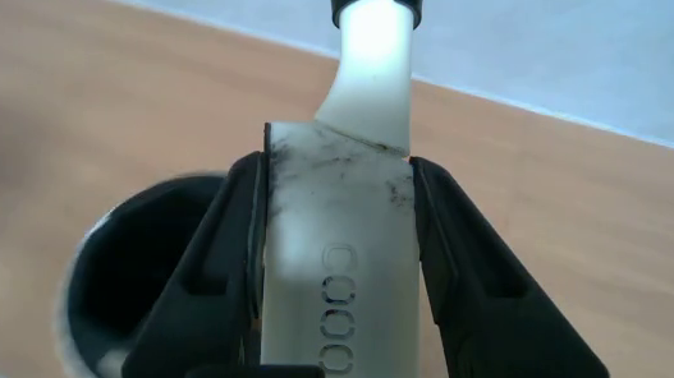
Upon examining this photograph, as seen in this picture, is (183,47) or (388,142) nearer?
(388,142)

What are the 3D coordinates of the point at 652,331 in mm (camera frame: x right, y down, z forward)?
(324, 147, 452)

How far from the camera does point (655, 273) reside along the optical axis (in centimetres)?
49.6

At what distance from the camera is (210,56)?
2.306ft

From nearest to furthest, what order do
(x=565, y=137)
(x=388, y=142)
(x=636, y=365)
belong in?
(x=388, y=142)
(x=636, y=365)
(x=565, y=137)

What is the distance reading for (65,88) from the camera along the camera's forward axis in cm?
66.8

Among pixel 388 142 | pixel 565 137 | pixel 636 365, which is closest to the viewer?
pixel 388 142

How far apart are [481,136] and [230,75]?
405 millimetres

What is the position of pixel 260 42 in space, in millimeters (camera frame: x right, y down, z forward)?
(-135, -256, 715)

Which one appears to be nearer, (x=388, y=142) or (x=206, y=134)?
(x=388, y=142)

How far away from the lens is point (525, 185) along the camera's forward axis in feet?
1.868

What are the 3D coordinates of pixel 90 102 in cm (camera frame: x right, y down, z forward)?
(-40.2, -14.1, 64.6)

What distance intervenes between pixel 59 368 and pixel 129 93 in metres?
0.435

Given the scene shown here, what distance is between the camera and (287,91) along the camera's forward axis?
661 mm

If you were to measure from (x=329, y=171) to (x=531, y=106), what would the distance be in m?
0.579

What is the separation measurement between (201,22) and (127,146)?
11.70 inches

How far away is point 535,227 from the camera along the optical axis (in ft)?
1.735

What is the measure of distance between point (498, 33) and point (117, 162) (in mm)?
549

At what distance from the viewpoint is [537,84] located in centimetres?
59.1

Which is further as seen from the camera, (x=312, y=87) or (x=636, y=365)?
(x=312, y=87)

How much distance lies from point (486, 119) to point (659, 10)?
0.220m

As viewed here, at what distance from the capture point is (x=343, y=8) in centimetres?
13.8

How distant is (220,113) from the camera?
63.6cm
